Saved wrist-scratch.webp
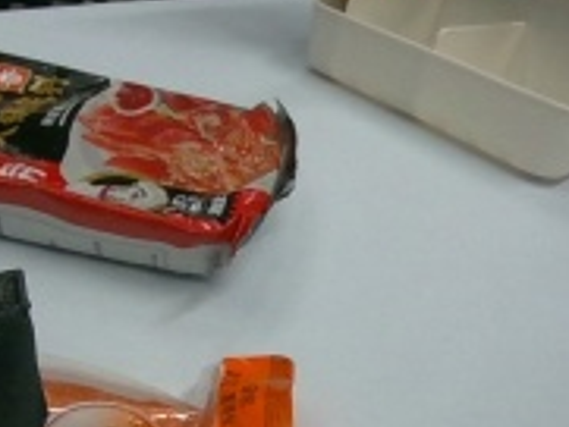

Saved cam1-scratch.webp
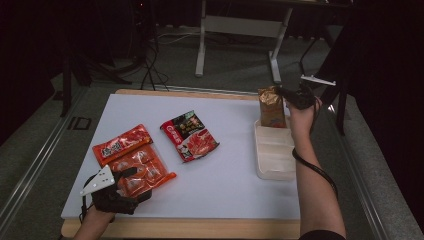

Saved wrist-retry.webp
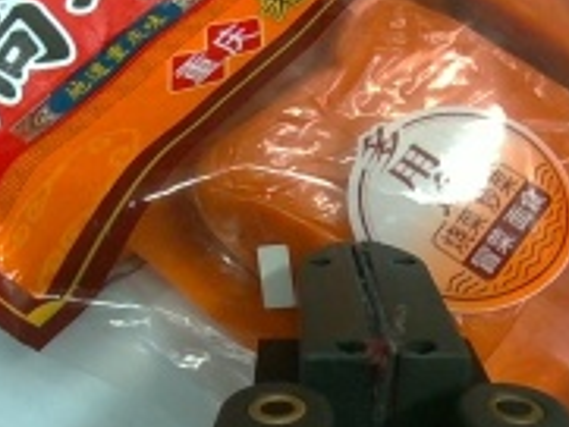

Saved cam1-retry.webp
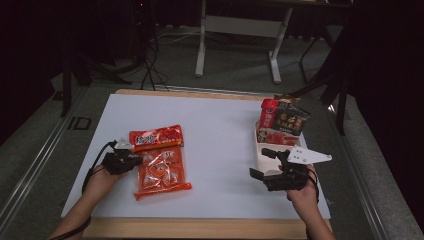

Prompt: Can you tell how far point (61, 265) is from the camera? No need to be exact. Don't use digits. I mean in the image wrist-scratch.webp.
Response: twenty-seven centimetres

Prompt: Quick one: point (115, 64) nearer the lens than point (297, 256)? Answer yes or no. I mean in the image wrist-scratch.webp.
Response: no

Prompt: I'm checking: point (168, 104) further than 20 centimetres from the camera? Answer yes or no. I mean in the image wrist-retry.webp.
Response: no

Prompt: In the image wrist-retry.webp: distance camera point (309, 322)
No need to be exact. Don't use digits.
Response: eight centimetres

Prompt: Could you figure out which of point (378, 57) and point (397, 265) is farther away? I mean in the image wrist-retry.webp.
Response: point (378, 57)

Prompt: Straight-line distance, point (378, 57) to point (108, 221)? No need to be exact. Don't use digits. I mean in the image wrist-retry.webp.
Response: five centimetres

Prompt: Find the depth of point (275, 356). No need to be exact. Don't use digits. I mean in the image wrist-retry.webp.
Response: eight centimetres

